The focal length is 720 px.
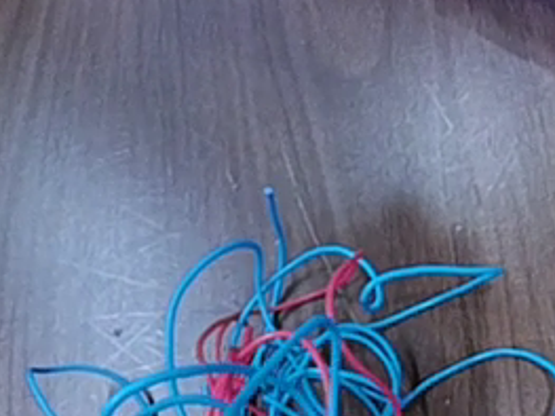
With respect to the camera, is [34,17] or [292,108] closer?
[292,108]

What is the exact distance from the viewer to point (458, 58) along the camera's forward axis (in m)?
0.26

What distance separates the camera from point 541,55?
253 millimetres

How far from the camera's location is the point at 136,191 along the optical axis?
10.87 inches

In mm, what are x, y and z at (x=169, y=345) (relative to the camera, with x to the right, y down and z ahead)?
(-38, 48, 245)

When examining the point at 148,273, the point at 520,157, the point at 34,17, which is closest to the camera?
the point at 520,157

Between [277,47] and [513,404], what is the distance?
0.17m

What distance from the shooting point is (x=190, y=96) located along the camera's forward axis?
288 millimetres

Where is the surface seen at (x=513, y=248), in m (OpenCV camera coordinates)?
(0.078, 0.013, 0.227)

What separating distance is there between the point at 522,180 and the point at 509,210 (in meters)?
0.01

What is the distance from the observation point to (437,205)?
0.24 metres

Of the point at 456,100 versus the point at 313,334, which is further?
the point at 456,100

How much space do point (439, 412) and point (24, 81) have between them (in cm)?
23.6

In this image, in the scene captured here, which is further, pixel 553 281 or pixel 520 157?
pixel 520 157

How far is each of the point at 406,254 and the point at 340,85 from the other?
0.241ft

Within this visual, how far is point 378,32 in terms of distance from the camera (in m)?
0.28

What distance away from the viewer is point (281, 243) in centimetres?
25.0

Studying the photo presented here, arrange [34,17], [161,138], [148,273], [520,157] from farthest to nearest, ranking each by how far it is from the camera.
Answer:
[34,17] → [161,138] → [148,273] → [520,157]

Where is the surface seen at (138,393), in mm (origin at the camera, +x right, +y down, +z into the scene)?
(-48, 64, 240)

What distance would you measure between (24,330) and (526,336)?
185mm

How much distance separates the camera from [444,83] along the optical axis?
0.26m

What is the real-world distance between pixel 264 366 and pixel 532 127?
0.408ft

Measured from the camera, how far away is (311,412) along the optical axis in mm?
211
